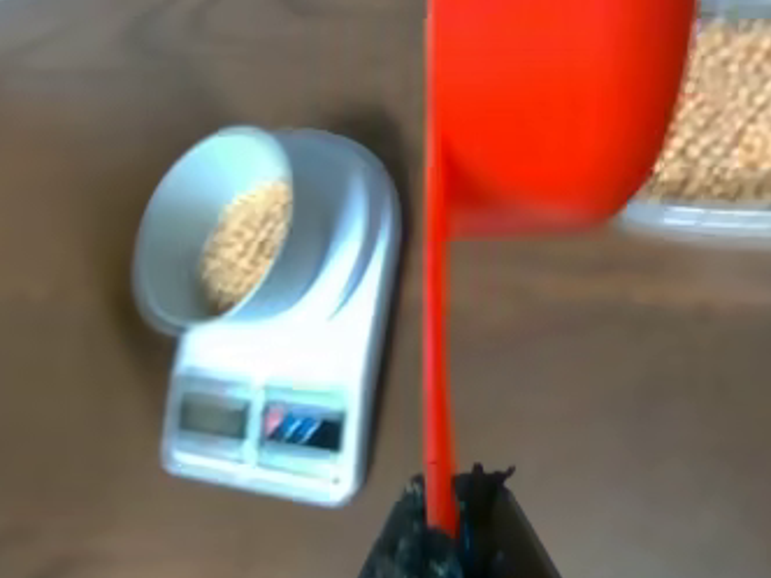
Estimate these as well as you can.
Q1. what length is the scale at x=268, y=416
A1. approx. 224 millimeters

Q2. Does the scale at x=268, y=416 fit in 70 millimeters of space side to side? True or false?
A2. false

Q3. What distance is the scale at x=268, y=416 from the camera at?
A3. approx. 454 millimeters

